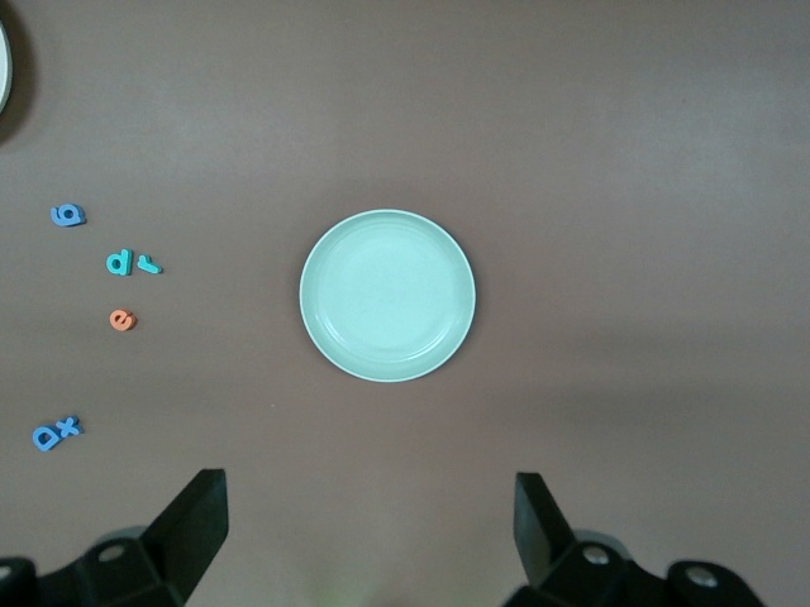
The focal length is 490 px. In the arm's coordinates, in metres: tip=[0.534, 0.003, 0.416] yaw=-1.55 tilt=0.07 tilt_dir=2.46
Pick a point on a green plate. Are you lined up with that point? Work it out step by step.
Green plate: pixel (386, 294)
Going straight down, the gripper lands at: (410, 297)
Gap right in the picture ≈ -0.028 m
Gap up in the picture ≈ 0.006 m
Picture right, in the arm's axes = (cos(yaw), sin(yaw)) = (cos(-1.55), sin(-1.55)) = (0.021, -1.000)
Picture up, in the arm's axes = (-sin(yaw), cos(yaw)) = (1.000, 0.021)
Move = gap right · picture right + gap up · picture up = -0.028 · (0.021, -1.000) + 0.006 · (1.000, 0.021) = (0.005, 0.028) m
Target = tip + move = (0.534, 0.003) + (0.005, 0.028) = (0.539, 0.031) m
Distance to move = √(0.005² + 0.028²) = 0.028 m
Lined up (within 0.02 m)? 0.028 ≥ 0.02, so no
